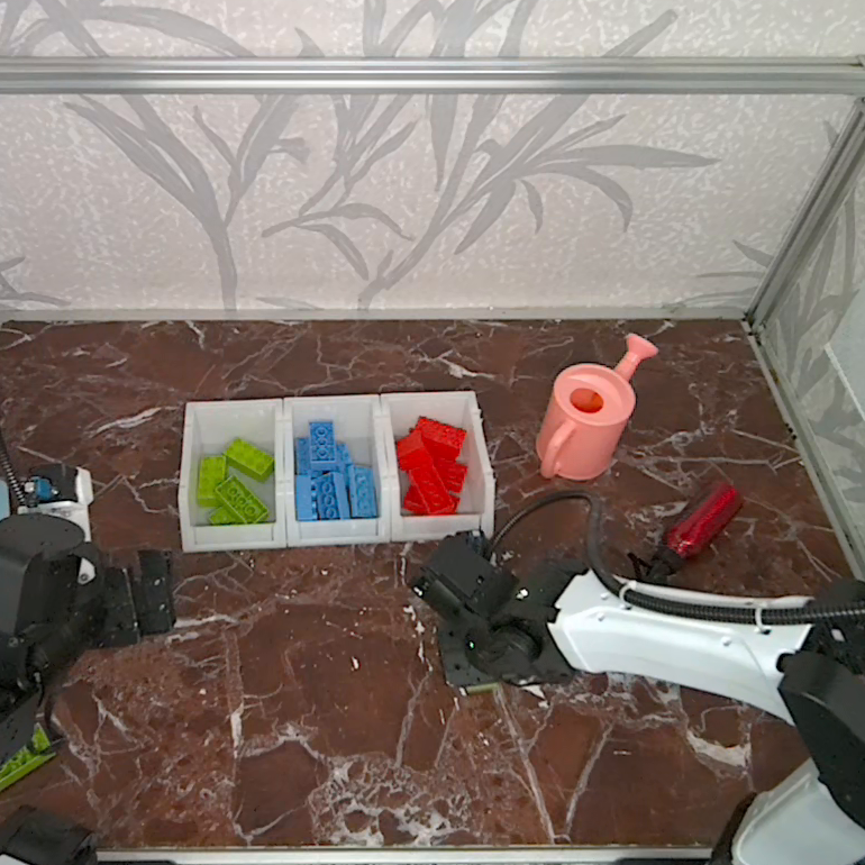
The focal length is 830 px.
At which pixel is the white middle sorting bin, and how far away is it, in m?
(352, 419), 1.063 m
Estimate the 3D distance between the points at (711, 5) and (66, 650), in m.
0.93
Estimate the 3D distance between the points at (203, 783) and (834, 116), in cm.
106.7
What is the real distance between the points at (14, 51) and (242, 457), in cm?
54.8
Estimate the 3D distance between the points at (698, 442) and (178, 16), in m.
0.83
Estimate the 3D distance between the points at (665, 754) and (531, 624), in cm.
35.0
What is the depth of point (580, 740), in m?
0.85
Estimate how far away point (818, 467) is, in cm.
111.5
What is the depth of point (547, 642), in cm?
61.9
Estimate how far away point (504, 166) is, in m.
1.09
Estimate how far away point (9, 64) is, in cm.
95.7
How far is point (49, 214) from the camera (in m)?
1.13
